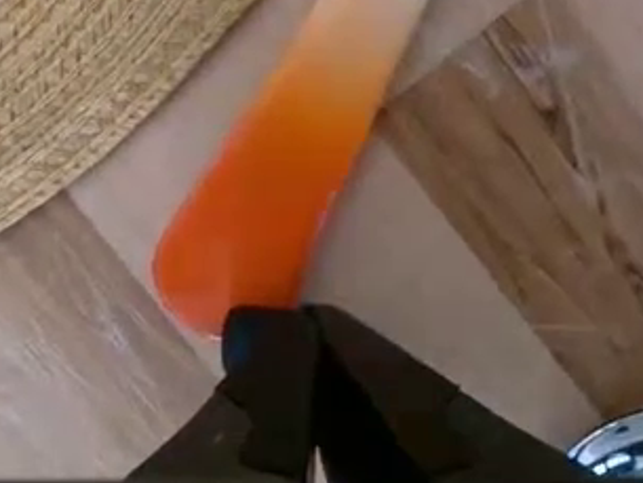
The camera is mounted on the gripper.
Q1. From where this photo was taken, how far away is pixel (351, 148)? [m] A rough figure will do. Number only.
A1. 0.11

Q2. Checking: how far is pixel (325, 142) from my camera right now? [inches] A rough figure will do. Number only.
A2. 4

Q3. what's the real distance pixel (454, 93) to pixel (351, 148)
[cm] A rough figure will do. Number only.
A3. 2

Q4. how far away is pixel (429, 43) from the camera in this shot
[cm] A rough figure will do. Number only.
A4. 10

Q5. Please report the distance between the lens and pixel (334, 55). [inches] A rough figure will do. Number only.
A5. 4

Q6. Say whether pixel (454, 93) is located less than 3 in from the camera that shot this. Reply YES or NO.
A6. NO

